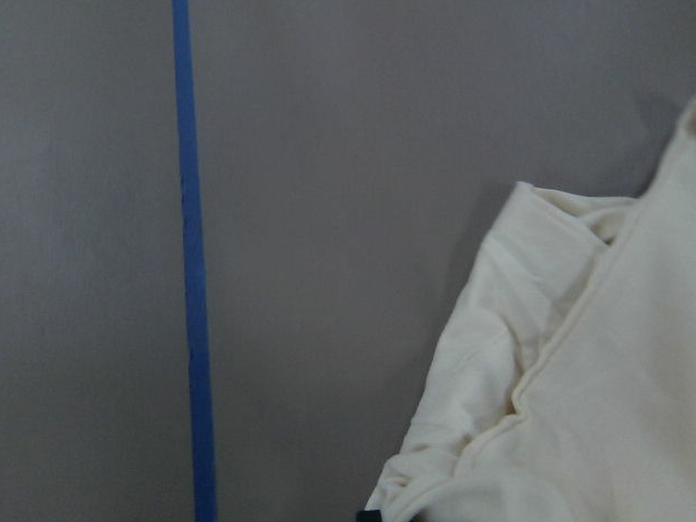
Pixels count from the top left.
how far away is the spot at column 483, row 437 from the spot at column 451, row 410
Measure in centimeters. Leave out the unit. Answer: 1.5
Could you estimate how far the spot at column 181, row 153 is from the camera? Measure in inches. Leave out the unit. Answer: 10.6
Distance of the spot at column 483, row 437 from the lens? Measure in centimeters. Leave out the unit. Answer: 19.5
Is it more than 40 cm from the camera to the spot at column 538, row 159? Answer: No.
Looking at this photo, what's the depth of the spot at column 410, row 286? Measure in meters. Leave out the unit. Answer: 0.225
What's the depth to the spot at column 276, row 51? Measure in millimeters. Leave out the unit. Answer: 276
